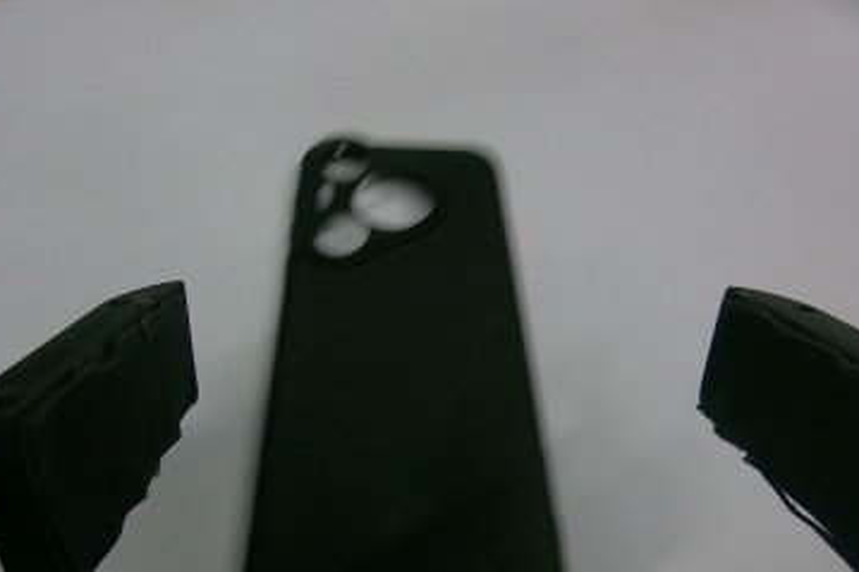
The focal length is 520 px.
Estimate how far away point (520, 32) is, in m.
0.27
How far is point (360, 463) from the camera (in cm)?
13.5
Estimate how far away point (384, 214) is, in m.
0.19
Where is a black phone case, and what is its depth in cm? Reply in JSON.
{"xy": [405, 482], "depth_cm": 13.3}
